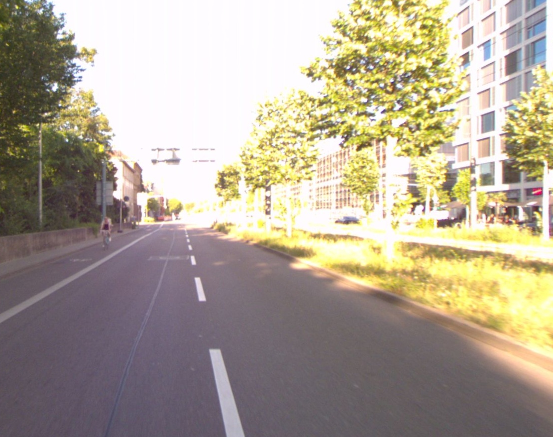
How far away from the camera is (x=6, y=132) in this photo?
1457 cm

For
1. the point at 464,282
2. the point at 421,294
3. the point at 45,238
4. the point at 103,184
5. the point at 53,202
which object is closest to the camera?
the point at 421,294

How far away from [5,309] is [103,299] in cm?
191

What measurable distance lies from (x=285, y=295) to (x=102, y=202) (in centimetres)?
2869

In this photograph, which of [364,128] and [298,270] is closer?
[364,128]

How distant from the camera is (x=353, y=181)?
43314 millimetres

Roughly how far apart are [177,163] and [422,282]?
28.9 metres

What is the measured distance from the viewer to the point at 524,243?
22612 millimetres

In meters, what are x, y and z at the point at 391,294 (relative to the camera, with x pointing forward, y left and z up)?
(8.70, -1.84, -1.32)

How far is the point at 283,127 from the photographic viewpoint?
68.0 ft

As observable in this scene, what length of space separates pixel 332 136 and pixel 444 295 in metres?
5.42

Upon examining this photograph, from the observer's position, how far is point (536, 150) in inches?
929

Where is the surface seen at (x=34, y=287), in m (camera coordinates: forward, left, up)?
(9.76, 5.78, -1.67)

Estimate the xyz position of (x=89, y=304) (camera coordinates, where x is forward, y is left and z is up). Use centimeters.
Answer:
(806, 357, -165)

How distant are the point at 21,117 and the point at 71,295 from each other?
9164mm

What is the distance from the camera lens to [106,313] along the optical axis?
7.30 metres

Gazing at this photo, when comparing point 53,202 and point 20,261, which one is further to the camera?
point 53,202

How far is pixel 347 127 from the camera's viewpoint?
443 inches

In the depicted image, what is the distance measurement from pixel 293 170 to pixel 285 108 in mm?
2852

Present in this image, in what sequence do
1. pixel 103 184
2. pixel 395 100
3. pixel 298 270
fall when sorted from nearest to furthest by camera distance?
pixel 395 100 < pixel 298 270 < pixel 103 184

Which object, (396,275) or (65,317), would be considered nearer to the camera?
(65,317)

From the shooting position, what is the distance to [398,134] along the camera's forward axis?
1189 centimetres

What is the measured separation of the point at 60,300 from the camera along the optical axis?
8245mm
